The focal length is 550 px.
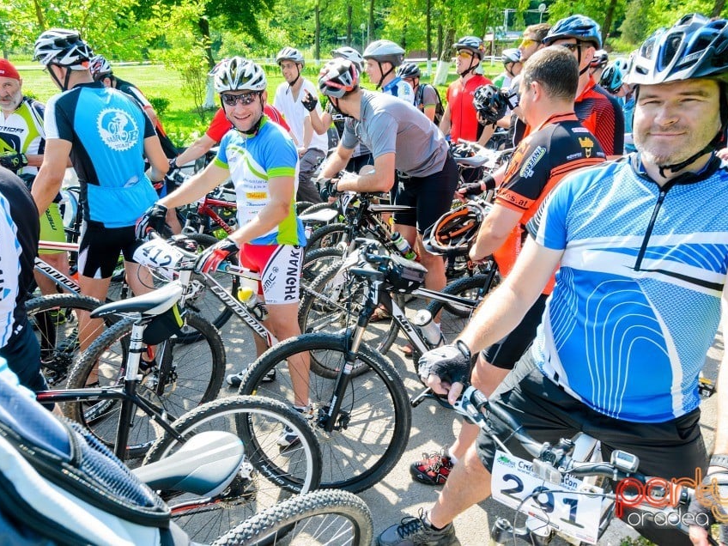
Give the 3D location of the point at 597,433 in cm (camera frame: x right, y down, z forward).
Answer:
(86, 59, 203)

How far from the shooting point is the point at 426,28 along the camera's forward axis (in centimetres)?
3324

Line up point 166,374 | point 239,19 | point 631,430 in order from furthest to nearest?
1. point 239,19
2. point 166,374
3. point 631,430

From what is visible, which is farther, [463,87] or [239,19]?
[239,19]

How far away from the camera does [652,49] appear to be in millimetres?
1843

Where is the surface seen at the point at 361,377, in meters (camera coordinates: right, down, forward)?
(-0.01, 0.62, 3.24)

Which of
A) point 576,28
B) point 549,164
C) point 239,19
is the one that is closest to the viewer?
point 549,164

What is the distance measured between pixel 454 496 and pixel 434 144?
3.06 meters

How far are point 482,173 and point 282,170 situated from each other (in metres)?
3.75

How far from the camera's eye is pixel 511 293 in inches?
81.1

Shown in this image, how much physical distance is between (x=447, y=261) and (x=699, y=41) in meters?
4.16

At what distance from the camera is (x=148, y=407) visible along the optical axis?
8.58 feet

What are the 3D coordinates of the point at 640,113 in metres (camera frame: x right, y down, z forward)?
(0.91, -0.53, 1.84)

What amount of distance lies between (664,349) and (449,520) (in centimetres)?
126

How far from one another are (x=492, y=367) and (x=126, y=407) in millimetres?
1894

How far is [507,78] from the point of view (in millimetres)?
9889

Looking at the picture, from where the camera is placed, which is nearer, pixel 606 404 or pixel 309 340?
pixel 606 404

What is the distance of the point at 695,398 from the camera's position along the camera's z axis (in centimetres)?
198

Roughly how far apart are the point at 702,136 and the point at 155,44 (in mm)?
16896

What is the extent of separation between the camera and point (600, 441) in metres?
2.08

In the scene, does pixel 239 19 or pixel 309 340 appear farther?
pixel 239 19

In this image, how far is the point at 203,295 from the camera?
5.14m

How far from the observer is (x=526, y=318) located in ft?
9.43
